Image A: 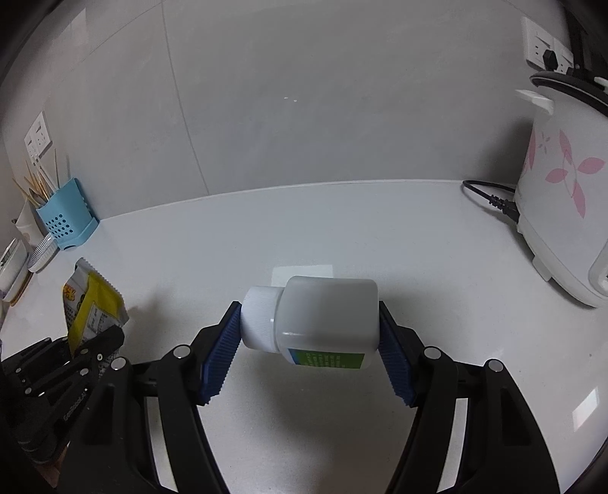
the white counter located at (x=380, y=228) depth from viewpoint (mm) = 251
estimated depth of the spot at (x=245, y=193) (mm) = 340
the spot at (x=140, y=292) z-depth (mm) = 217
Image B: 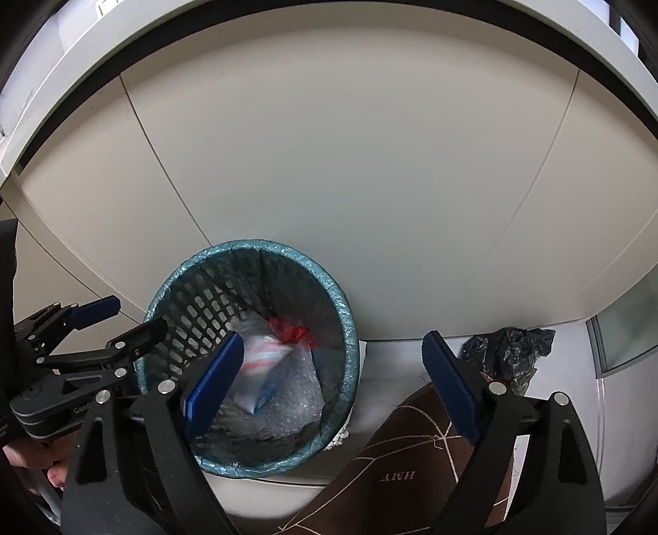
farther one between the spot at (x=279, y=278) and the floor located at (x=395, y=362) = floor located at (x=395, y=362)
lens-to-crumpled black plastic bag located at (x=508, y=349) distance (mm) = 542
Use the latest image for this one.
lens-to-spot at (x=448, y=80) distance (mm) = 131
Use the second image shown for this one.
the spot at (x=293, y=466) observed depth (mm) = 176
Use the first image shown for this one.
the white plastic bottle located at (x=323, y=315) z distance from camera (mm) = 101
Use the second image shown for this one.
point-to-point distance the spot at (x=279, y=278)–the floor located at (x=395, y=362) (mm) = 482
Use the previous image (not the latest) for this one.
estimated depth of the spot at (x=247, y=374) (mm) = 150
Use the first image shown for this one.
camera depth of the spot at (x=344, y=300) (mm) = 106
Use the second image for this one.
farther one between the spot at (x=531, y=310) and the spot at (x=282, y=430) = spot at (x=531, y=310)
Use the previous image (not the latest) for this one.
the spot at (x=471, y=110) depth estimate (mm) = 229
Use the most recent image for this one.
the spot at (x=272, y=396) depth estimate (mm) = 346
